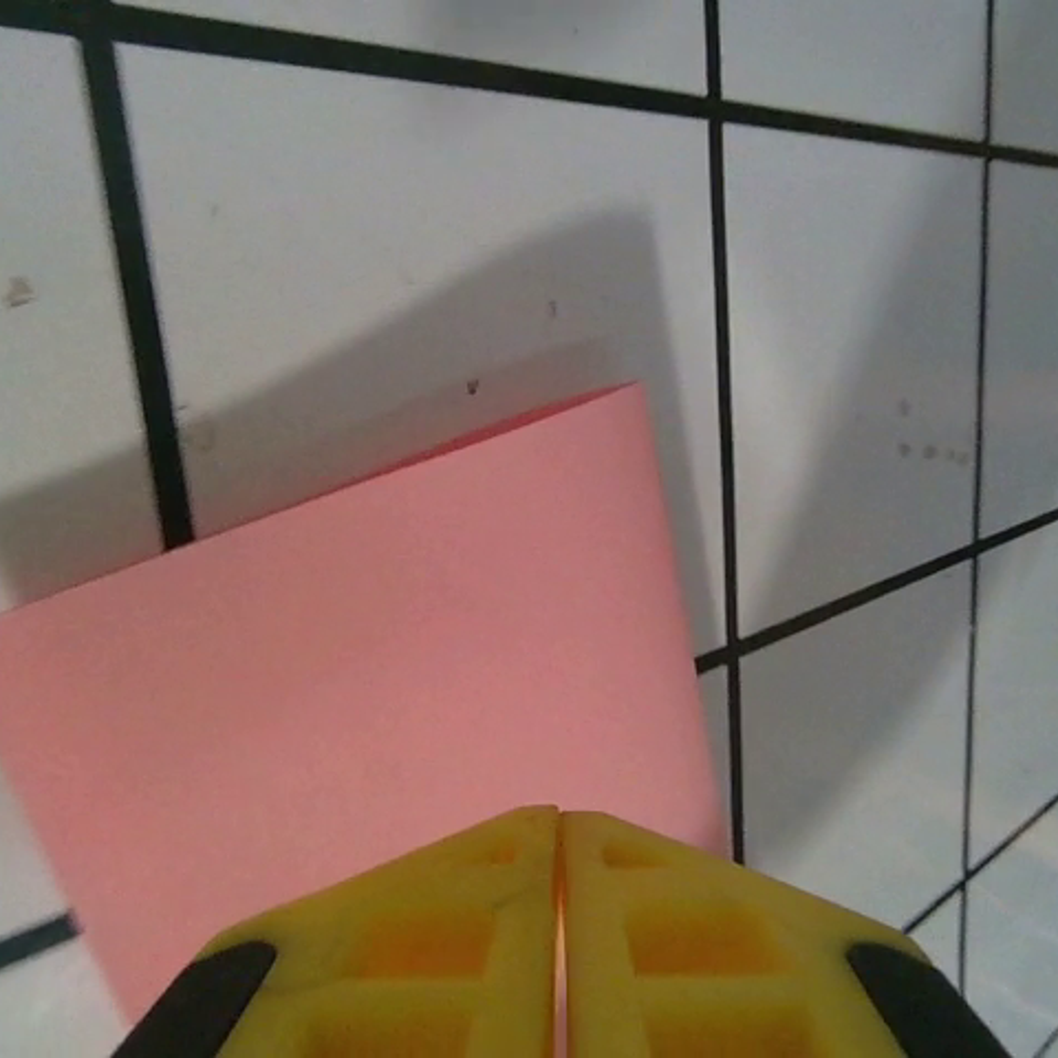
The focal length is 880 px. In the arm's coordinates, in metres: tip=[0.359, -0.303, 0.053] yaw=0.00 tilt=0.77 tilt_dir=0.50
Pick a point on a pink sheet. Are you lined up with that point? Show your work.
Pink sheet: pixel (433, 649)
Where the gripper would land if it went straight down: (400, 762)
Offset right in the image ≈ 0.004 m
Offset up in the image ≈ 0.016 m
Image right, in the arm's axes = (cos(yaw), sin(yaw)) = (cos(0.00), sin(0.00)) = (1.000, 0.000)
Image up, in the arm's axes = (-sin(yaw), cos(yaw)) = (0.000, 1.000)
Move = offset right * image right + offset up * image up = 0.004 * (1.000, 0.000) + 0.016 * (0.000, 1.000) = (0.004, 0.016) m
Goal = tip + move = (0.359, -0.303) + (0.004, 0.016) = (0.363, -0.287) m
Length of the move = sqrt(0.004^2 + 0.016^2) = 0.016 m
Lined up (within 0.02 m)? 0.016 < 0.02, so yes
